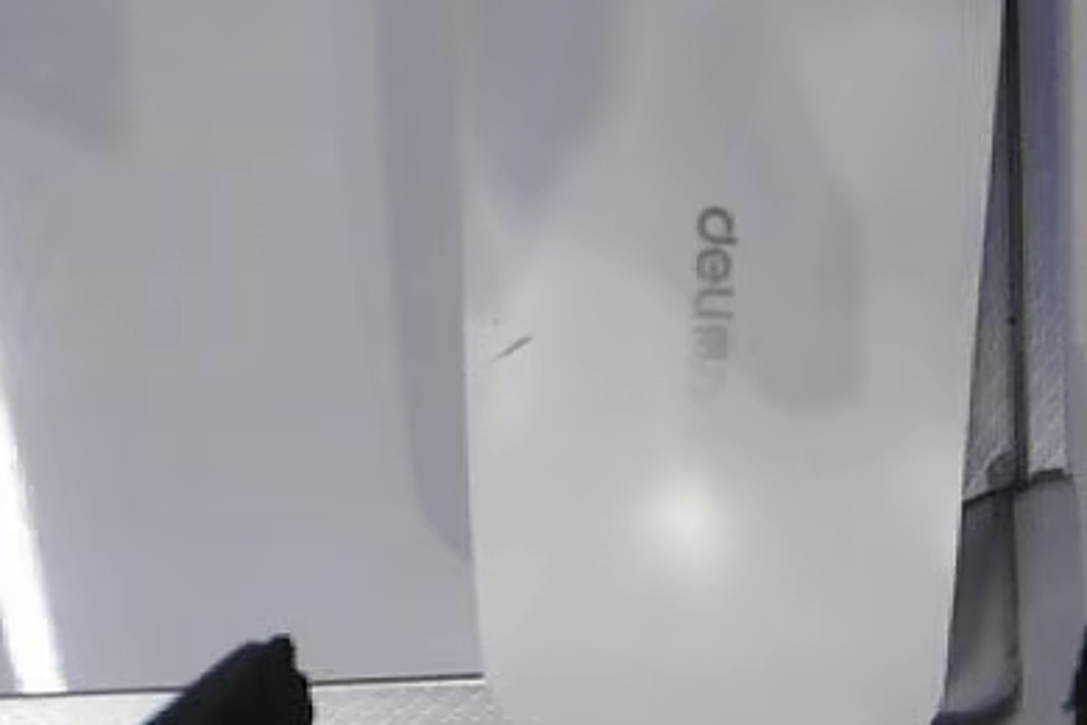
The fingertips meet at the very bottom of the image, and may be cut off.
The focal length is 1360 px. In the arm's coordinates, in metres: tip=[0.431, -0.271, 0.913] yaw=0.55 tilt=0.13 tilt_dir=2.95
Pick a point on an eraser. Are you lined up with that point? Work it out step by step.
Eraser: at (720, 291)
Where the gripper would land: (720, 485)
Error right in the picture ~ 0.000 m
Error up in the picture ~ 0.025 m
Picture right, in the arm's axes = (cos(yaw), sin(yaw)) = (cos(0.55), sin(0.55)) = (0.853, 0.523)
Picture up, in the arm's axes = (-sin(yaw), cos(yaw)) = (-0.523, 0.853)
Move = error right * picture right + error up * picture up = 0.000 * (0.853, 0.523) + 0.025 * (-0.523, 0.853) = (-0.013, 0.021) m
Target = tip + move = (0.431, -0.271) + (-0.013, 0.021) = (0.418, -0.250) m
Distance to move = sqrt((-0.013)**2 + 0.021**2) = 0.025 m
Lined up (within 0.02 m)? 0.025 >= 0.02, so no
